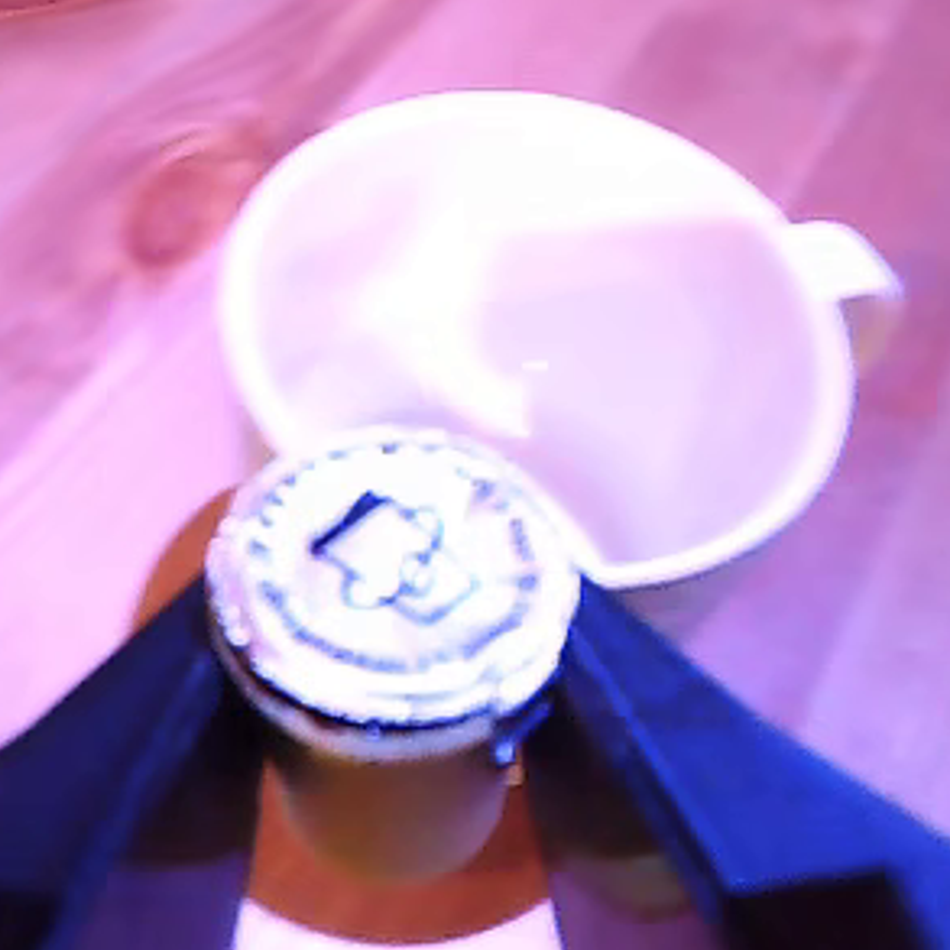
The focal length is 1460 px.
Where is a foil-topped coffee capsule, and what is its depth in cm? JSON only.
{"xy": [390, 575], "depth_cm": 10.0}
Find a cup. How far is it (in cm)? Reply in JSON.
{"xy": [526, 273], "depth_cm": 24.0}
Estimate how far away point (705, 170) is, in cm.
21.7
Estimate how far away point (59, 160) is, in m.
0.314
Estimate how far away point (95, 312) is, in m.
0.289
